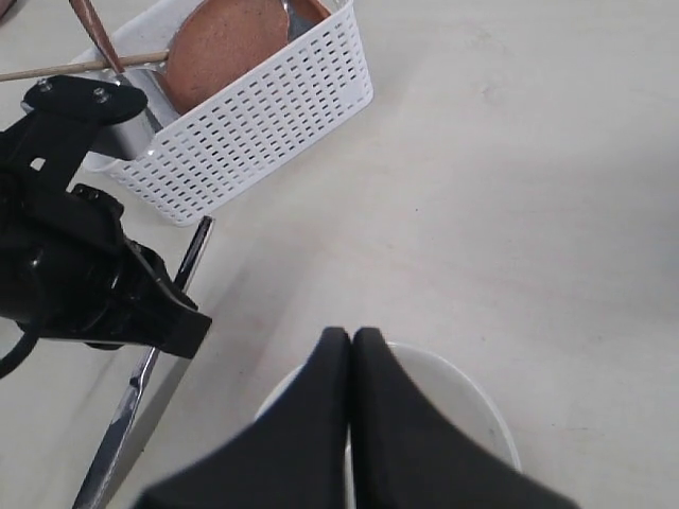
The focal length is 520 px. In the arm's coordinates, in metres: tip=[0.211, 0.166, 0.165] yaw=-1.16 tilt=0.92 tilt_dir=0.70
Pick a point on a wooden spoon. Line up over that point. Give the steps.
Wooden spoon: pixel (97, 32)
Where the gripper would land: (454, 465)
Offset right in the picture ≈ -0.208 m
Offset up in the picture ≈ 0.274 m
Picture right, in the arm's axes = (cos(yaw), sin(yaw)) = (cos(-1.16), sin(-1.16)) = (0.399, -0.917)
Picture up, in the arm's axes = (-sin(yaw), cos(yaw)) = (0.917, 0.399)
Move = offset right * picture right + offset up * picture up = -0.208 * (0.399, -0.917) + 0.274 * (0.917, 0.399) = (0.168, 0.300) m
Goal = tip + move = (0.211, 0.166) + (0.168, 0.300) = (0.379, 0.466) m
Distance to move = sqrt(0.168^2 + 0.300^2) = 0.344 m
Lined up before moving (within 0.02 m)? 0.344 >= 0.02, so no
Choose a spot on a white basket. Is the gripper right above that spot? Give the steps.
White basket: pixel (256, 127)
Where the gripper would land: (454, 465)
Offset right in the picture ≈ -0.115 m
Offset up in the picture ≈ 0.221 m
Picture right, in the arm's axes = (cos(yaw), sin(yaw)) = (cos(-1.16), sin(-1.16)) = (0.399, -0.917)
Picture up, in the arm's axes = (-sin(yaw), cos(yaw)) = (0.917, 0.399)
Move = offset right * picture right + offset up * picture up = -0.115 * (0.399, -0.917) + 0.221 * (0.917, 0.399) = (0.157, 0.194) m
Goal = tip + move = (0.211, 0.166) + (0.157, 0.194) = (0.368, 0.360) m
Distance to move = sqrt(0.157^2 + 0.194^2) = 0.250 m
Lined up (within 0.02 m)? 0.250 >= 0.02, so no
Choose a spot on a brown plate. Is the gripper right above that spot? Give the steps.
Brown plate: pixel (228, 44)
Where the gripper would land: (454, 465)
Offset right in the picture ≈ -0.146 m
Offset up in the picture ≈ 0.313 m
Picture right, in the arm's axes = (cos(yaw), sin(yaw)) = (cos(-1.16), sin(-1.16)) = (0.399, -0.917)
Picture up, in the arm's axes = (-sin(yaw), cos(yaw)) = (0.917, 0.399)
Move = offset right * picture right + offset up * picture up = -0.146 * (0.399, -0.917) + 0.313 * (0.917, 0.399) = (0.229, 0.259) m
Goal = tip + move = (0.211, 0.166) + (0.229, 0.259) = (0.440, 0.425) m
Distance to move = sqrt(0.229^2 + 0.259^2) = 0.346 m
Lined up (within 0.02 m)? 0.346 >= 0.02, so no
